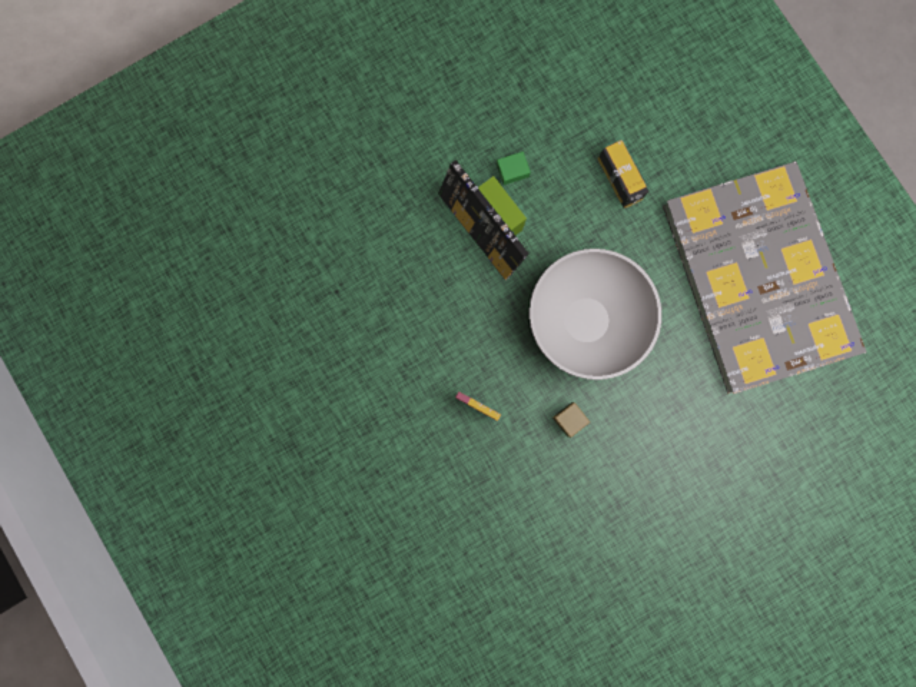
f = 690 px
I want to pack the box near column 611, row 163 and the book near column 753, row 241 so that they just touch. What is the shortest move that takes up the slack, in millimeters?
26 mm

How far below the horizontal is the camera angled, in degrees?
84°

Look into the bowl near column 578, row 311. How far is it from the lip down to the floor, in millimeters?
58 mm

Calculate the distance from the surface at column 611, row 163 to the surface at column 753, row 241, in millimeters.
197 mm

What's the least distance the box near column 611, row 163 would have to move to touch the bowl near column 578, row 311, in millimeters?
77 mm

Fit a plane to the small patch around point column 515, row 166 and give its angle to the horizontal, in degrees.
1°

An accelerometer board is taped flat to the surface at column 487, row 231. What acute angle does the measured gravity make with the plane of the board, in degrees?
16°

